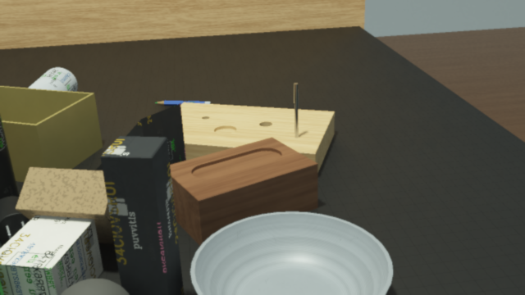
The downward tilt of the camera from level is 24 deg.
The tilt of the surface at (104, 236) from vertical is 38 deg.
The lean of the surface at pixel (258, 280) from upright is 88 deg.
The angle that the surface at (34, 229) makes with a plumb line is 90 deg.
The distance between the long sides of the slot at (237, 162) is 0.034 m.
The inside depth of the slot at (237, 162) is 0.004 m.
